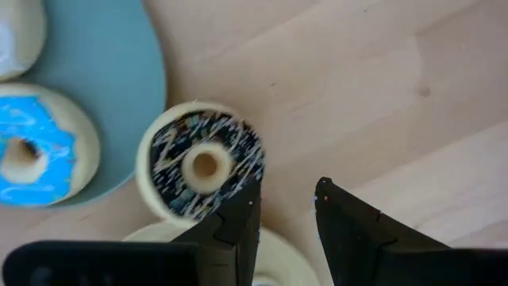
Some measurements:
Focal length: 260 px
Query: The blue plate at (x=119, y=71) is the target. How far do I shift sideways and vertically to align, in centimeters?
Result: left: 10.4 cm / up: 4.3 cm
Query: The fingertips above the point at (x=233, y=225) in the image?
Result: yes
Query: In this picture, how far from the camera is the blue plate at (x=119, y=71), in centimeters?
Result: 17.5 cm
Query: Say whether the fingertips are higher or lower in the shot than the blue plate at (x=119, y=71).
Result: lower
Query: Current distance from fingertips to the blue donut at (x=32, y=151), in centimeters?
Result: 17.1 cm
